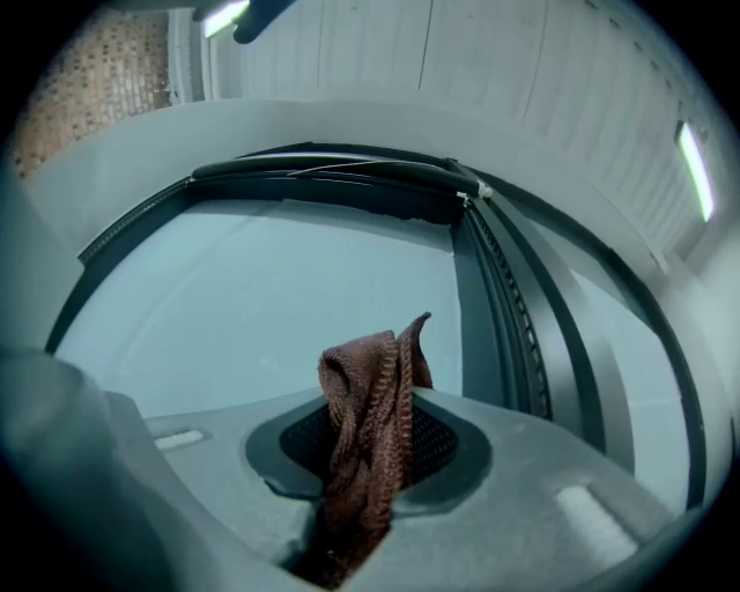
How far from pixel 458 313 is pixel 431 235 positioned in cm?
19.0

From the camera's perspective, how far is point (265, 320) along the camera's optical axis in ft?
0.563

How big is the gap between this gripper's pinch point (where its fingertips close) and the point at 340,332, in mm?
73

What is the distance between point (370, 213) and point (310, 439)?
15.47 inches

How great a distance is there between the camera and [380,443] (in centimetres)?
6.5

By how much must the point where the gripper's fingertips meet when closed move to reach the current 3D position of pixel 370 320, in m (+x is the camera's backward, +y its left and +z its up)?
(-0.080, -0.005, 0.026)

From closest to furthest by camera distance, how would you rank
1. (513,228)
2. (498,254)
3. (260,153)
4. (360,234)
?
(498,254), (513,228), (360,234), (260,153)

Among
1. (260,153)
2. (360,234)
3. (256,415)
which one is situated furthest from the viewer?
(260,153)

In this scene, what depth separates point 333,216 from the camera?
0.342 m

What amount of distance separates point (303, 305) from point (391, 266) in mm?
133

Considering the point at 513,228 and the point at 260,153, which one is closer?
the point at 513,228

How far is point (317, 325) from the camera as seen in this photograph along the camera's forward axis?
6.91 inches

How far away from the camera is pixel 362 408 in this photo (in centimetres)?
7.1

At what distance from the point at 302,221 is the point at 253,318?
231 millimetres

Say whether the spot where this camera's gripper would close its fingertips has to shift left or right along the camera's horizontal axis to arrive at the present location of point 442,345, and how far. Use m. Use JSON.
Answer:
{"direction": "right", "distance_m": 0.081}

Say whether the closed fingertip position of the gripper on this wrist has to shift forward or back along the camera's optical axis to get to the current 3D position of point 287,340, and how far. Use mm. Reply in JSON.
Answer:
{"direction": "forward", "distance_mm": 54}

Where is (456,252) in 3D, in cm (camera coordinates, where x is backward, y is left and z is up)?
(-27.9, -14.4, 7.4)

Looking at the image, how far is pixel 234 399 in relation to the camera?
11.5 cm

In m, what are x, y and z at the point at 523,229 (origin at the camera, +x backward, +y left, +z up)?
(-0.190, -0.210, 0.092)

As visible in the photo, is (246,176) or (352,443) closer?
(352,443)

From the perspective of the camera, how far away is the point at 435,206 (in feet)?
1.065

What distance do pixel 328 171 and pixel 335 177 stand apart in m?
0.020

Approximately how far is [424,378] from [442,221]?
0.347m

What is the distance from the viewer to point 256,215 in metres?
0.335

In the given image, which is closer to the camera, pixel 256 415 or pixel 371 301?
pixel 256 415

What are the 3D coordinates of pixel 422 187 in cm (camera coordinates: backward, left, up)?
(-30.3, -9.9, 21.1)

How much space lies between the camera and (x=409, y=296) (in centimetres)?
21.5
